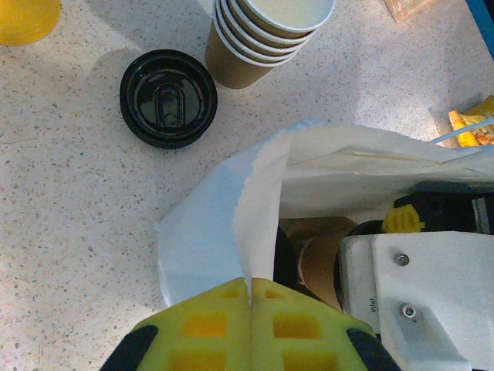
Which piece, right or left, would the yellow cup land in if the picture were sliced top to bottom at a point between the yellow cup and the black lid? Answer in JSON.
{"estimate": "left"}
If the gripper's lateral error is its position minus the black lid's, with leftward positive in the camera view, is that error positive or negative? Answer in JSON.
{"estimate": "negative"}
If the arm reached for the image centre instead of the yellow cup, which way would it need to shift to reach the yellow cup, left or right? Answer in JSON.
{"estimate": "left"}
